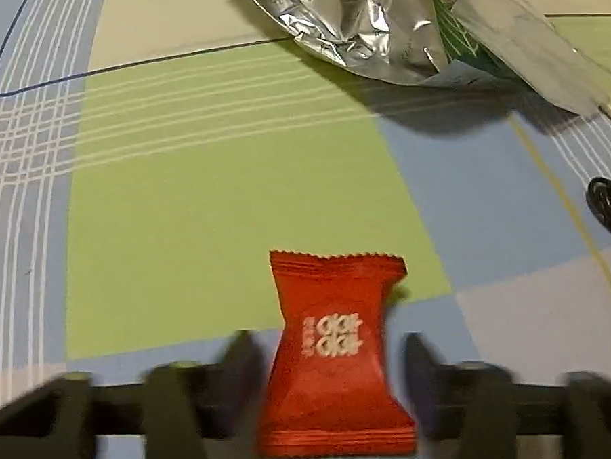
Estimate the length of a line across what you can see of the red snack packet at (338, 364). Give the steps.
Real span: about 6.1 cm
Edge pixels: (336, 455), (342, 256)
Span in the image = sqrt((342 - 336)^2 + (455 - 256)^2) = 199 px
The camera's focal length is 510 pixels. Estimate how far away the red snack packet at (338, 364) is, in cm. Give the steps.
Depth = focal length * real span / span in the image = 510 * 6.1 / 199 = 15.6 cm
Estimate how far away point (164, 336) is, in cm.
17.1
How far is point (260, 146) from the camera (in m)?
0.225
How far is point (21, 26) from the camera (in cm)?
28.6
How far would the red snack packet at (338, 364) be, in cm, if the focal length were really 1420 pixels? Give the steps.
Depth = focal length * real span / span in the image = 1420 * 6.1 / 199 = 43.5 cm
